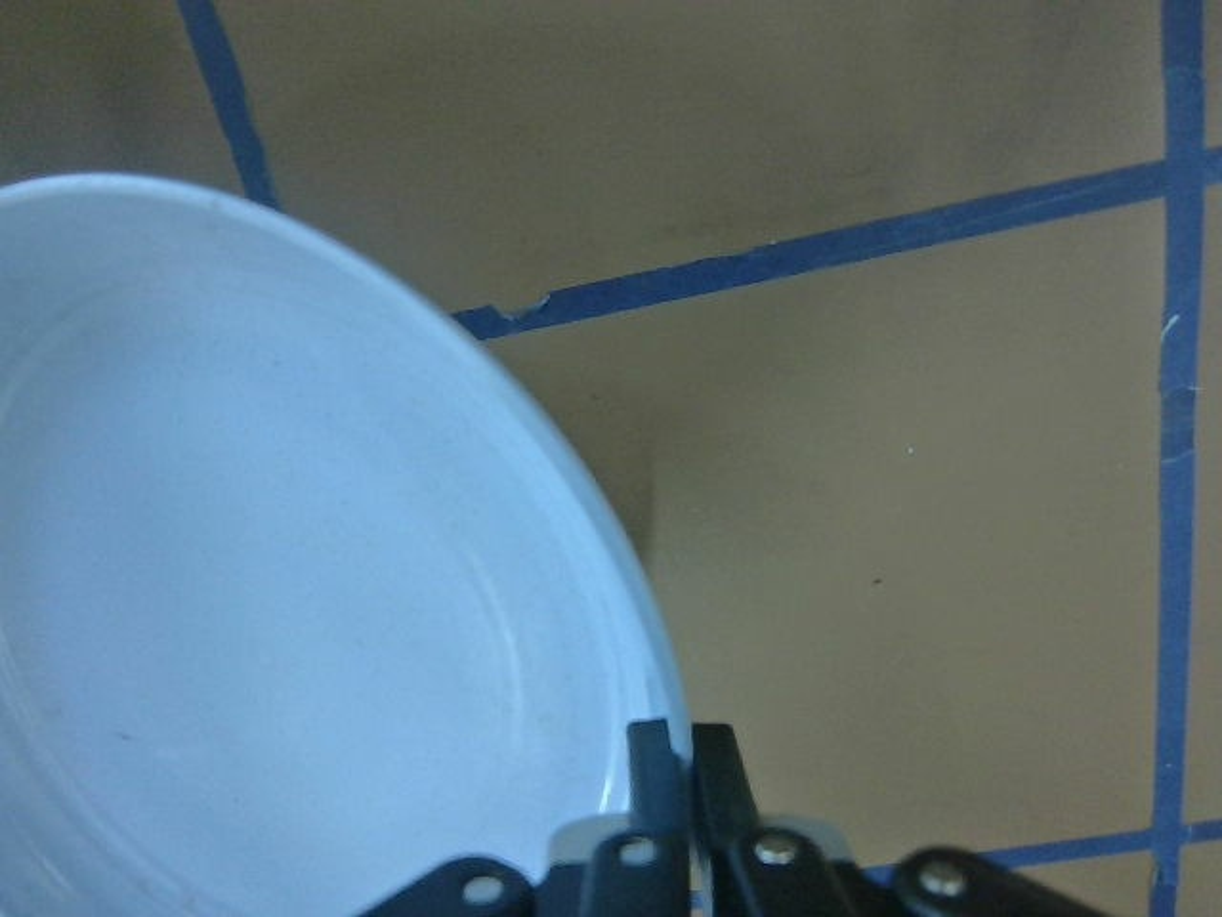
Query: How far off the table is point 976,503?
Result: Approximately 0 mm
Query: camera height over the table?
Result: Approximately 252 mm
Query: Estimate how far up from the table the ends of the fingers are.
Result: Approximately 127 mm
